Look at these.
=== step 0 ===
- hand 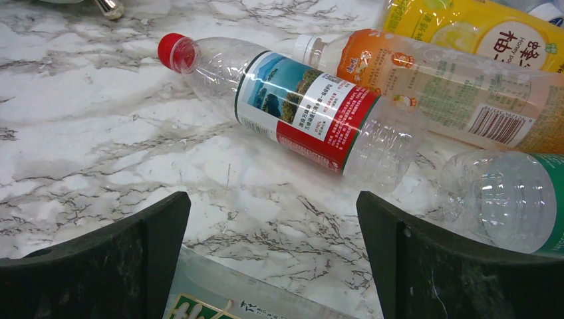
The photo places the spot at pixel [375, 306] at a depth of 17.9cm.
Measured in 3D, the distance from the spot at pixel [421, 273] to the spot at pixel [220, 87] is 18.5cm.
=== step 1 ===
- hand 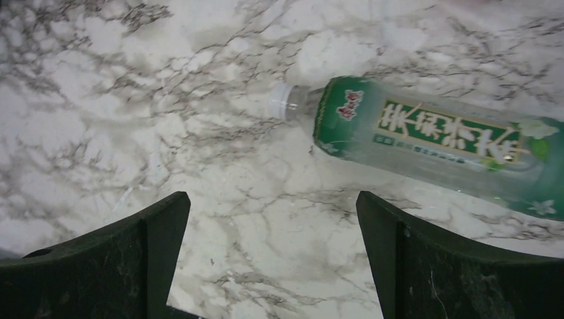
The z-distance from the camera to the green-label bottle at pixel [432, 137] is 18.5cm.
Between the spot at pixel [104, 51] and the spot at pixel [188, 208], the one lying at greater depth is the spot at pixel [104, 51].
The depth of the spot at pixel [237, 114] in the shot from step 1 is 29.7cm.
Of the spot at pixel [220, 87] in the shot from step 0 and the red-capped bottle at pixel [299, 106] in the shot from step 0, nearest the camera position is the red-capped bottle at pixel [299, 106] in the shot from step 0.
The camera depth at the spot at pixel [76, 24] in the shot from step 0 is 34.1cm.
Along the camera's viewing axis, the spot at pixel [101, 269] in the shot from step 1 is 7.8cm out.
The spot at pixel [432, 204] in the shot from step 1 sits 25.3cm from the camera.
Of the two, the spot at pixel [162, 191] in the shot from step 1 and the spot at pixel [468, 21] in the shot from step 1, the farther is the spot at pixel [162, 191] in the shot from step 1.
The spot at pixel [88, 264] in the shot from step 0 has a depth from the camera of 7.3cm.
